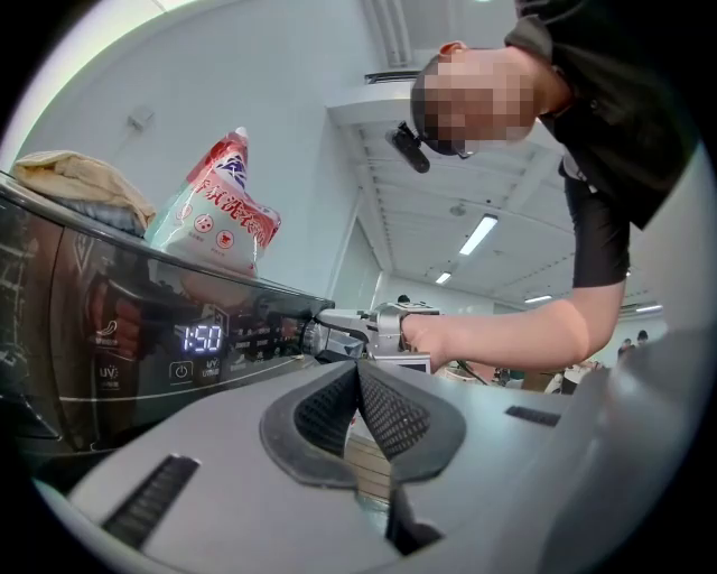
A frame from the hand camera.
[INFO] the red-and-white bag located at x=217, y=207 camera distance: 0.17 metres
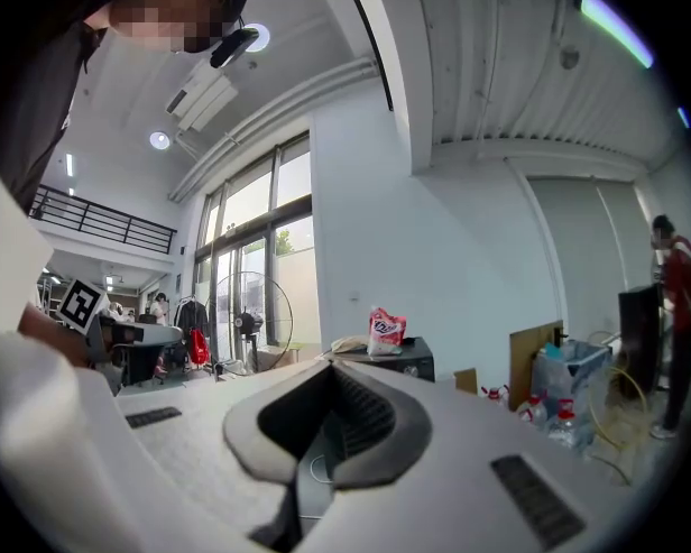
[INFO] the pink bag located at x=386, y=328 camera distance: 0.87 metres
